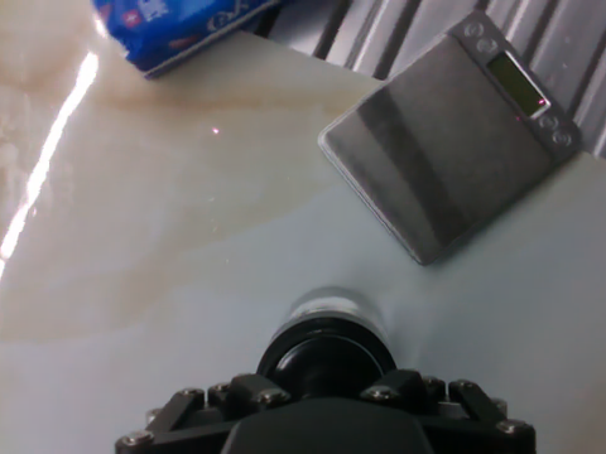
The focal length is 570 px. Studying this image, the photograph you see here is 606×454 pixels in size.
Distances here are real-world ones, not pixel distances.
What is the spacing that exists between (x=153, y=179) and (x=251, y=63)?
9.5 centimetres

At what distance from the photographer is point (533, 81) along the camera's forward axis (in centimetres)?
33.3

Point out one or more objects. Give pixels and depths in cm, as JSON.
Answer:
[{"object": "lid", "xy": [325, 357], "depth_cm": 22.0}]

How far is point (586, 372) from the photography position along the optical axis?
34.2cm

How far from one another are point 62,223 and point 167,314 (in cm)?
8.7

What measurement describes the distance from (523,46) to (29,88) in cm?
30.9

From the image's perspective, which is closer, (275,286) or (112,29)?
(112,29)

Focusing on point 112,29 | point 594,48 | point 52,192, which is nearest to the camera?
point 112,29

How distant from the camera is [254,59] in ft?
1.17

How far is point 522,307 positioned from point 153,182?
24.2 cm

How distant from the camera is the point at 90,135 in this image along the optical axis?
1.203 ft

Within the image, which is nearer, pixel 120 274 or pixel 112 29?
pixel 112 29

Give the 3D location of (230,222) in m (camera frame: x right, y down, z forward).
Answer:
(-0.045, -0.003, 0.360)

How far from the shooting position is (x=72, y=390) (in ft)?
1.22

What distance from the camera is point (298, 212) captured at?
35.6cm

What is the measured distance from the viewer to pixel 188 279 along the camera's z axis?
1.192 feet

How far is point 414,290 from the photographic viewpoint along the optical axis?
0.35m

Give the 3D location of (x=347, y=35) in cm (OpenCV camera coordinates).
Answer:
(2.8, -11.9, 35.4)
